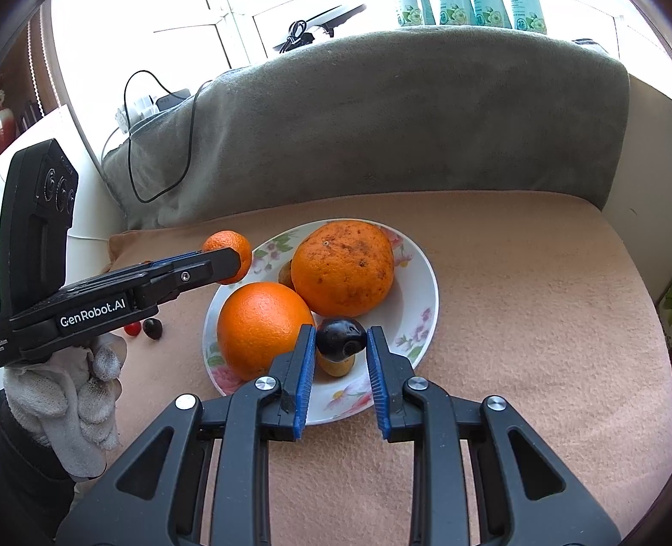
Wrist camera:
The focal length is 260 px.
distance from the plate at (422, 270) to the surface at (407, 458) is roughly 0.12 m
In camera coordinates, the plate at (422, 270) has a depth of 0.17 m.
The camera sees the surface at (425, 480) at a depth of 0.04 m.
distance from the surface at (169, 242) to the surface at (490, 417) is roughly 0.47 m
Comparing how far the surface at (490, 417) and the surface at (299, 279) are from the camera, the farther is the surface at (299, 279).
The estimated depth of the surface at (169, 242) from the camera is 0.38 m.
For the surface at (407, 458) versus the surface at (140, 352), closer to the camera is the surface at (407, 458).
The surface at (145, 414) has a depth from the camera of 0.17 m.
